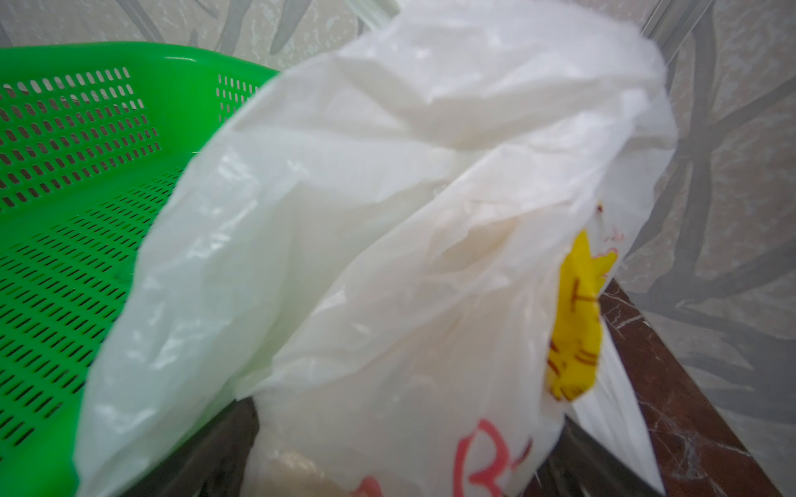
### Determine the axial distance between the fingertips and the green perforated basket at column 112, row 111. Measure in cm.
For the fingertips to be even with the green perforated basket at column 112, row 111, the arm must advance 21.1cm.

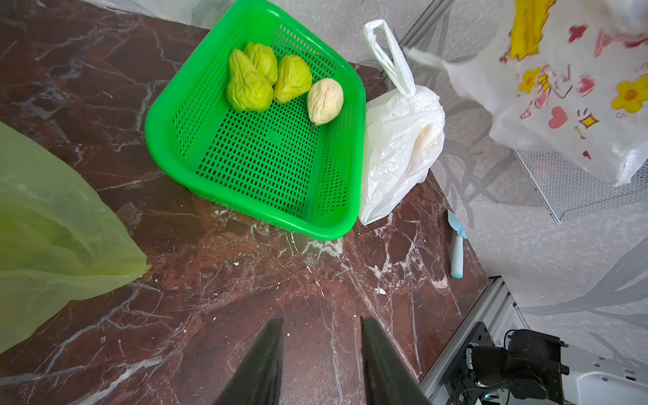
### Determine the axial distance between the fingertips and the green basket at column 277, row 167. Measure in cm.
For the fingertips to be even with the green basket at column 277, row 167, the arm must advance 31.7cm.

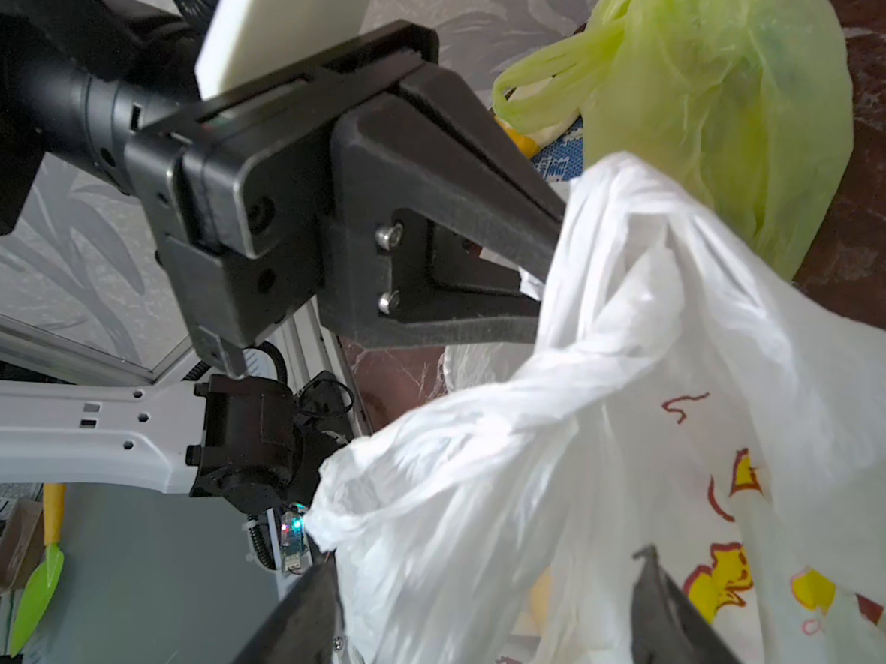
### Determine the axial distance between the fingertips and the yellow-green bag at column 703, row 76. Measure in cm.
For the fingertips to be even with the yellow-green bag at column 703, row 76, the arm must advance 26.9cm.

